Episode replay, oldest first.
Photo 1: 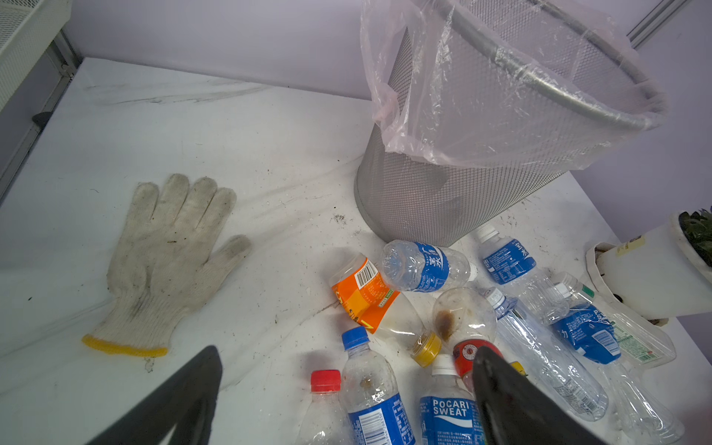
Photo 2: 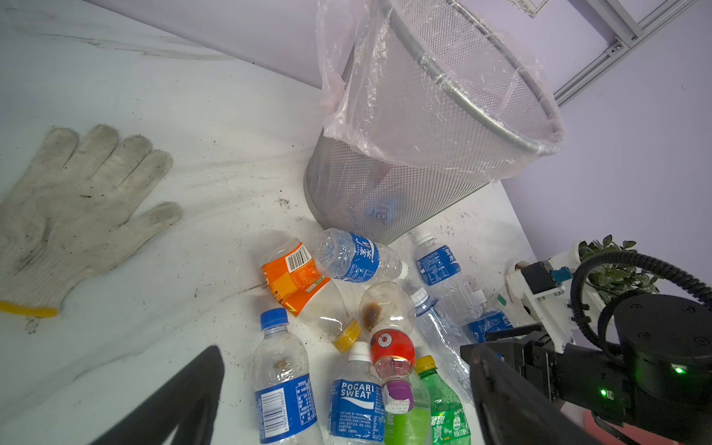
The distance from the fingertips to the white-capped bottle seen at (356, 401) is 21.7 cm.
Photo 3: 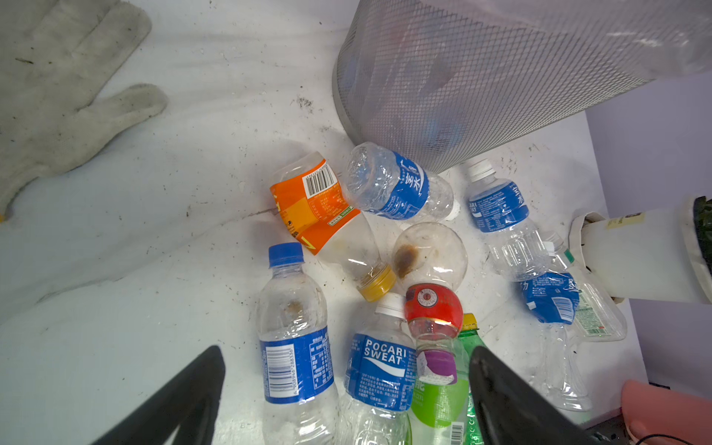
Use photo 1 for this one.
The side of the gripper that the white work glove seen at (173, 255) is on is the left.
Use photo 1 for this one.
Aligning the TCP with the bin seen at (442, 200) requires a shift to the right.
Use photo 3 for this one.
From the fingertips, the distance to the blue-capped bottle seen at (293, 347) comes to 11.1 cm.
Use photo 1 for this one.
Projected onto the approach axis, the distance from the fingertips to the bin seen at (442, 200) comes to 21.3 cm.
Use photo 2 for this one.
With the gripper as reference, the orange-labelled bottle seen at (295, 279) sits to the left.
